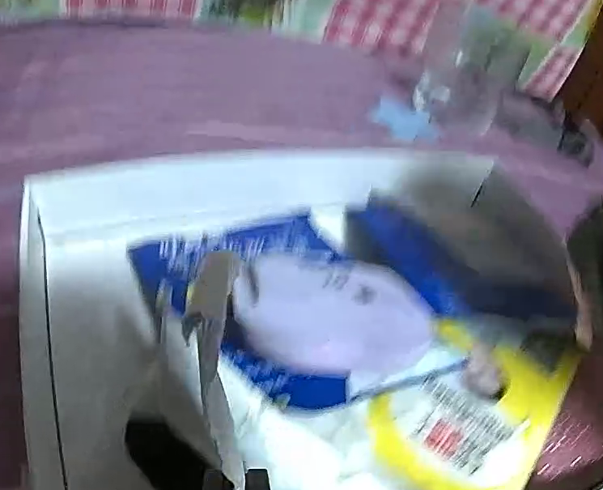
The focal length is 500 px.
Question: Less than 300 millimetres between the lens and the lilac pouch at (x=334, y=323)?
Answer: Yep

Question: Less than 91 millimetres between the lens and the yellow packet at (x=472, y=445)?
Answer: Nope

Question: Less than 400 millimetres between the lens and the point at (x=83, y=214)?
Answer: Yep

Question: Less than 140 millimetres between the lens and the point at (x=463, y=51)?
Answer: Nope

Question: Less than 600 millimetres between the lens and the point at (x=281, y=172)?
Answer: Yep

